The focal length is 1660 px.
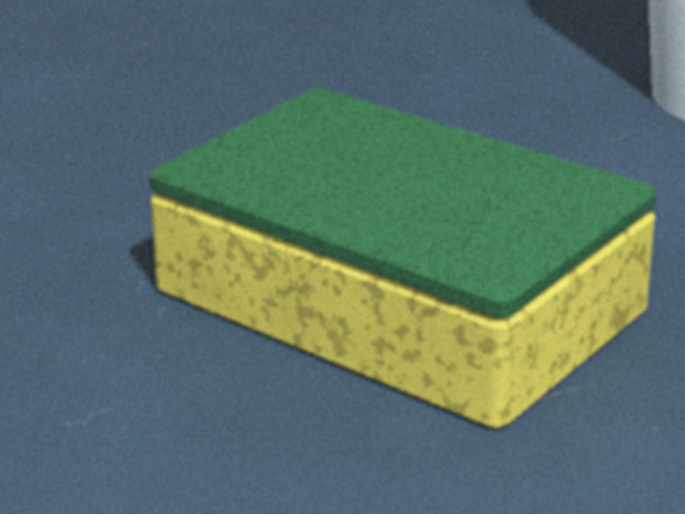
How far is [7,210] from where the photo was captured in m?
0.50

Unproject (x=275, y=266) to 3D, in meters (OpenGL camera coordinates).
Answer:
(-0.017, -0.002, -0.418)

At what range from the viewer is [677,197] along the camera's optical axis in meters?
0.50

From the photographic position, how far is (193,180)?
0.43 m

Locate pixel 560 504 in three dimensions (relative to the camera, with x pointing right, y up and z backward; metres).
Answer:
(0.048, -0.055, -0.371)

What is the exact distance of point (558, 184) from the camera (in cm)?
42.7

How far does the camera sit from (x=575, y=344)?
412 mm

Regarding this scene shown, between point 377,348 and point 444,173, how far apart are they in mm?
54

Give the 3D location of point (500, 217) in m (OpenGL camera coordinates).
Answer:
(0.039, 0.010, -0.412)

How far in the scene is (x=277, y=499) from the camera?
1.220ft

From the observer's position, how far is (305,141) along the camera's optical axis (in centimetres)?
45.2

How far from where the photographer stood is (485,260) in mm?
392

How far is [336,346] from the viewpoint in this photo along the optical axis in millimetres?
416
